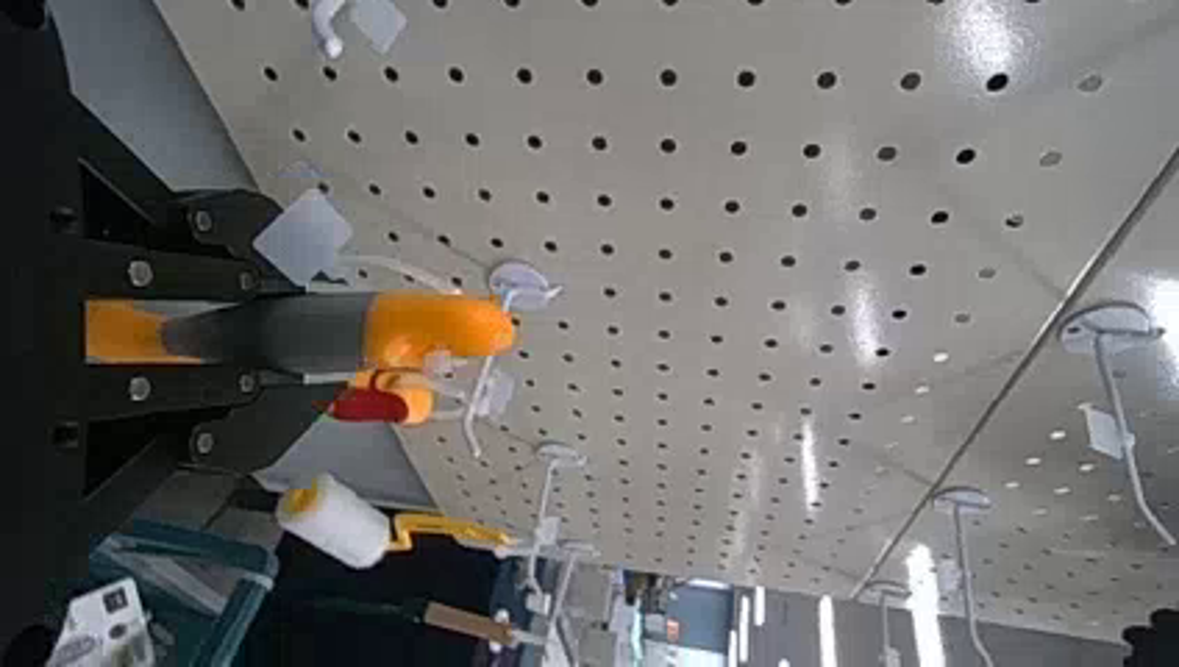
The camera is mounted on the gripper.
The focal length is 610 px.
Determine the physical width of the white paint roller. 4.4 cm.
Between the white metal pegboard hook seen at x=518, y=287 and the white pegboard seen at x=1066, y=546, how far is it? 43.1 cm.
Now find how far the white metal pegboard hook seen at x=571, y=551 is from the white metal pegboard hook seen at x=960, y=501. 33.9 cm.
